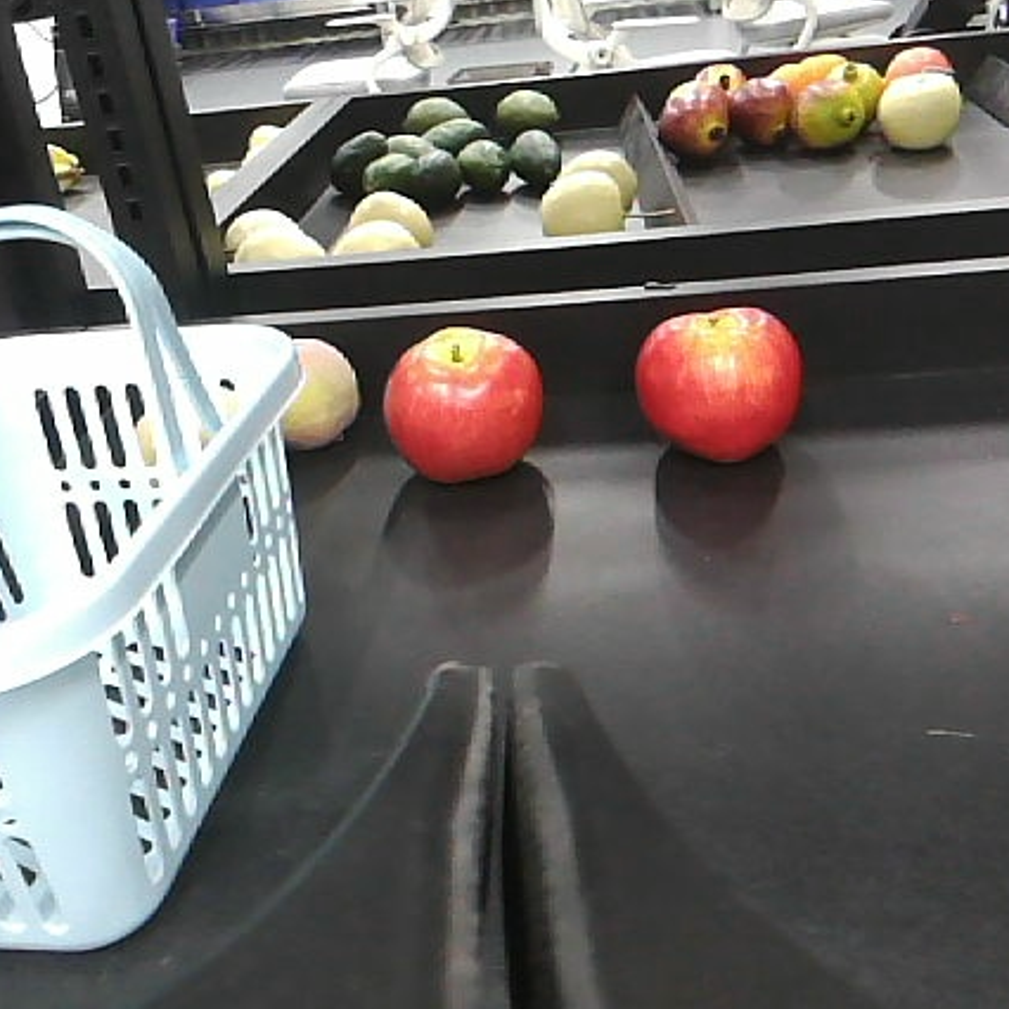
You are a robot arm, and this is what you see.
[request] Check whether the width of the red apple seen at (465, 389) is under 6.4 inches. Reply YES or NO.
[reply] YES
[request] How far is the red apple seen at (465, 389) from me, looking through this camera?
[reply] 681 millimeters
